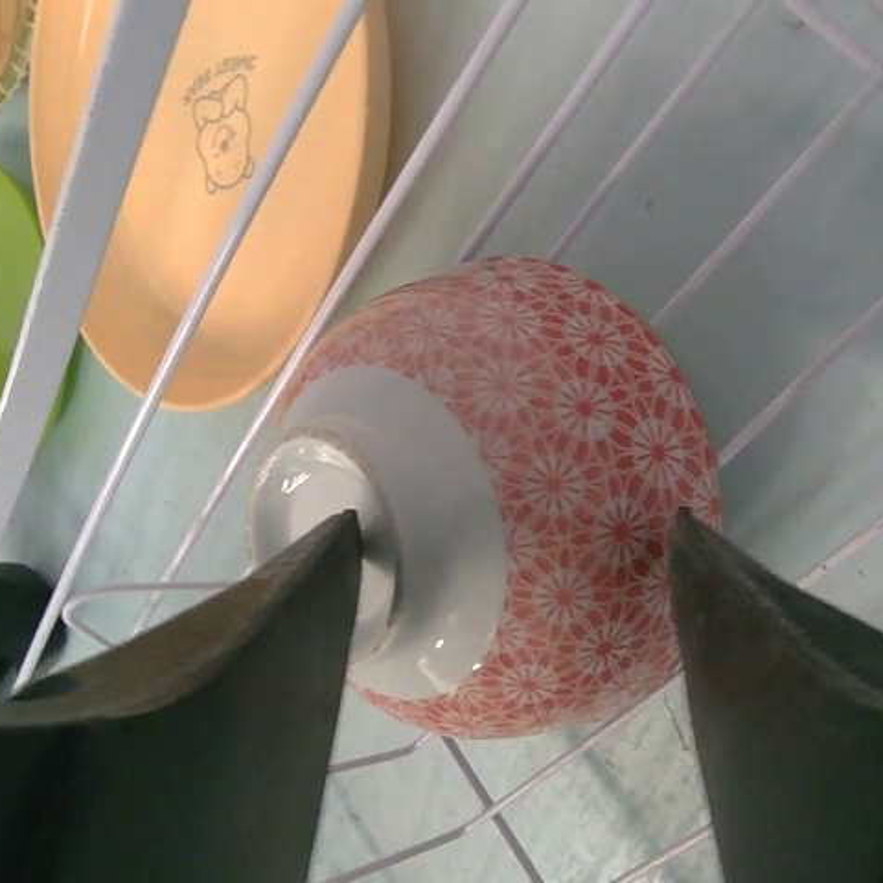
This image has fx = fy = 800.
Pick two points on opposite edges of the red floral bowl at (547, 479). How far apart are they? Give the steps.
Actual span: about 9.8 cm
Edges: (349, 320), (651, 691)
Span in pixels = sqrt((651 - 349)^2 + (691 - 320)^2) = 478 px
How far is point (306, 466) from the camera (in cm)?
15.0
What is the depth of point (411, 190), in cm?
23.7
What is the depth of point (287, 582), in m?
0.105
